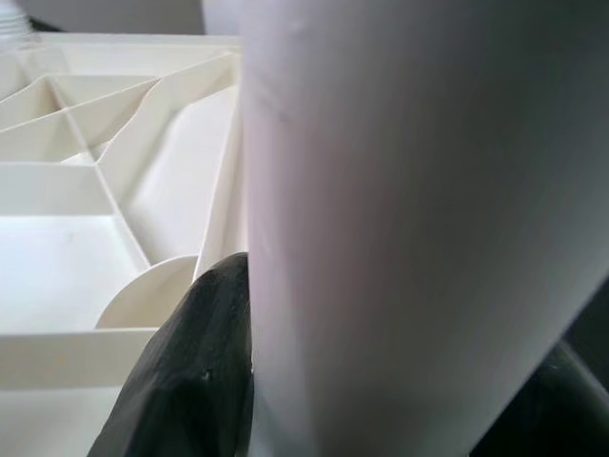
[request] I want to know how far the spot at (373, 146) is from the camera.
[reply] 52 mm
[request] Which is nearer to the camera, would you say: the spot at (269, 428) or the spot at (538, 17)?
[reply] the spot at (538, 17)
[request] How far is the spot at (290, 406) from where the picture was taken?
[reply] 62 mm
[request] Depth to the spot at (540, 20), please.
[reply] 43 mm
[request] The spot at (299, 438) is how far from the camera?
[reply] 62 mm
